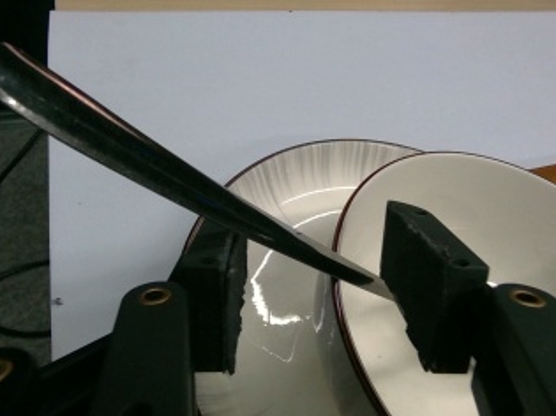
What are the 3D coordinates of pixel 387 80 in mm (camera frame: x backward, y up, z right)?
(-308, 104, 89)

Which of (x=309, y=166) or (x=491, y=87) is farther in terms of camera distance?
(x=491, y=87)

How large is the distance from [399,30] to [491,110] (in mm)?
125

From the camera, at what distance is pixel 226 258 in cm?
7.6

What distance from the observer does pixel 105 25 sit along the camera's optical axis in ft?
0.950

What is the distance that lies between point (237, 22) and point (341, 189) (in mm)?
206

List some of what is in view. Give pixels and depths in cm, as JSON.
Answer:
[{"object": "spoon", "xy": [138, 159], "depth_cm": 4.9}, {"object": "bowl", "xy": [526, 252], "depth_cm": 14.1}]

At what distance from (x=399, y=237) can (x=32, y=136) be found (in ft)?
4.072

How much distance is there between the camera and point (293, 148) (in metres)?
0.190

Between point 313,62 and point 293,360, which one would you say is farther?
point 313,62

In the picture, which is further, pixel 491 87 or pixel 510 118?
pixel 491 87

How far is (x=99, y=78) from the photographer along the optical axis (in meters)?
0.250

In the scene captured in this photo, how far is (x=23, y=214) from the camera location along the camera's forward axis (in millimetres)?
922

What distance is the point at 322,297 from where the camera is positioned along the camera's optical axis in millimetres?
170

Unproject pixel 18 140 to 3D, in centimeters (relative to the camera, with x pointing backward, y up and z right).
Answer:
(-106.3, 19.0, -72.4)

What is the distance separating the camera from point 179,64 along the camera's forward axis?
0.274 meters

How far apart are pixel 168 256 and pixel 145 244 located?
13 millimetres

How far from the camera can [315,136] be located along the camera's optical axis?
249mm
